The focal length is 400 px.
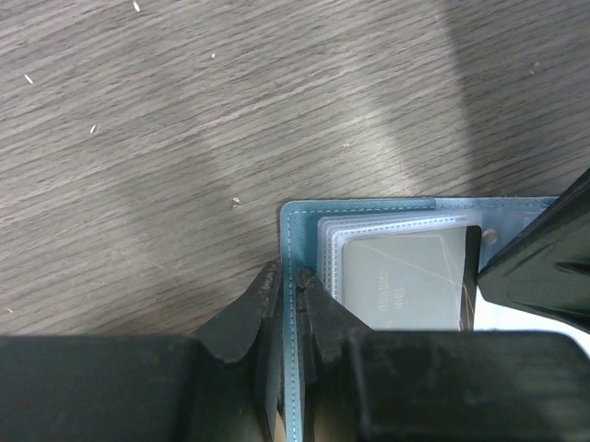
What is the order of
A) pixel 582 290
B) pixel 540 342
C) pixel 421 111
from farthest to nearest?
pixel 421 111 → pixel 582 290 → pixel 540 342

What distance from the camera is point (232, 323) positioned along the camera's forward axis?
0.284ft

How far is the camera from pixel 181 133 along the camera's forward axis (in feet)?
0.45

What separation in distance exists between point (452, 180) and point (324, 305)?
0.08m

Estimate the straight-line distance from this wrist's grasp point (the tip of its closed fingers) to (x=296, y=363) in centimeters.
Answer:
4.2

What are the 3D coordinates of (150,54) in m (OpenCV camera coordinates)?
(-0.048, -0.055, 0.131)

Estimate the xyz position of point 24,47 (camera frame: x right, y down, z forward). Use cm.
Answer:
(-8.7, -5.6, 12.7)

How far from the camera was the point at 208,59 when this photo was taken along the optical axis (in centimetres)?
13.2

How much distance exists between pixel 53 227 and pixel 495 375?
15.2cm

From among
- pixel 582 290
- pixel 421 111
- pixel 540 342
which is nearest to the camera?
pixel 540 342

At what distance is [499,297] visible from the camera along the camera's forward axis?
14.3 cm

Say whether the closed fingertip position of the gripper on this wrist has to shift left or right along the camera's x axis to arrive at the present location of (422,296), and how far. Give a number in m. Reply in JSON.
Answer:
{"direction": "right", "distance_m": 0.053}

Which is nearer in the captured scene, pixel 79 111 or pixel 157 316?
pixel 79 111

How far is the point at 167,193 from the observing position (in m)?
0.14

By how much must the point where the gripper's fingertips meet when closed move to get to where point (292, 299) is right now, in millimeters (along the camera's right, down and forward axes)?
(2, 12, 4)

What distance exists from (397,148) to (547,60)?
0.200 ft

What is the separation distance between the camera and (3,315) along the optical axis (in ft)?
0.49

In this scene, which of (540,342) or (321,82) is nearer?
(540,342)

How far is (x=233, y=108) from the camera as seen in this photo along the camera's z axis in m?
0.14

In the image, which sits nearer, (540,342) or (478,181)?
(540,342)

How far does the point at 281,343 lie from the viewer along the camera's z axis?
0.15 metres

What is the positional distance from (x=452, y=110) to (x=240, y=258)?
9.4 centimetres

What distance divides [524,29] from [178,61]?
11.9 centimetres

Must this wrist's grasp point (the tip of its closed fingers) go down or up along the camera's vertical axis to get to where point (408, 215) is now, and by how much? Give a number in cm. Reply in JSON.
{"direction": "up", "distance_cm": 2.1}

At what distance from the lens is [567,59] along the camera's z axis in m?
0.14

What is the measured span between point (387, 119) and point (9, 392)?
13.4 centimetres

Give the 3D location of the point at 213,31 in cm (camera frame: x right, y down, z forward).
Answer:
(-2.7, -6.2, 13.0)
